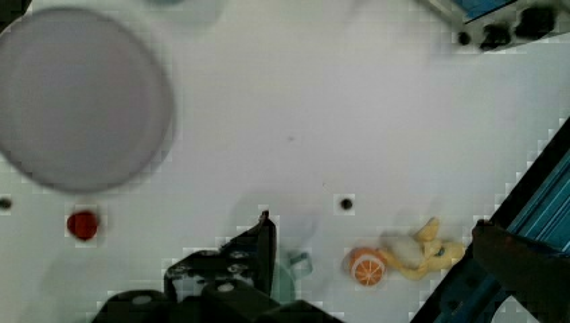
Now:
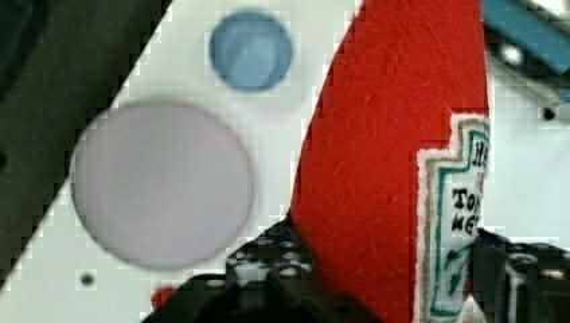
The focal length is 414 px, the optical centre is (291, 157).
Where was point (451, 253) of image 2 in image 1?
moved
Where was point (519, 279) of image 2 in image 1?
on the gripper
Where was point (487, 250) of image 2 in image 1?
on the gripper
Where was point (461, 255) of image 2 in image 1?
moved
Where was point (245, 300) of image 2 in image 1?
on the gripper
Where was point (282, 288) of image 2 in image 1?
on the gripper
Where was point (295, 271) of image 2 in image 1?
on the gripper
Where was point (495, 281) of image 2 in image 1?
on the gripper
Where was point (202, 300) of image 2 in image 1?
on the gripper
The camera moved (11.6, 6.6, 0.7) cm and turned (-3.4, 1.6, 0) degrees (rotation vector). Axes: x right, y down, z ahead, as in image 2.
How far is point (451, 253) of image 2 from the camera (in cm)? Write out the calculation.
Same point in image 1: it moved, so can't triangulate
Estimated depth ~ 13.0 cm
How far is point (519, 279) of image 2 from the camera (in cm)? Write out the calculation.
Same point in image 1: it moves with the camera, so can't triangulate
Estimated depth ~ 11.4 cm
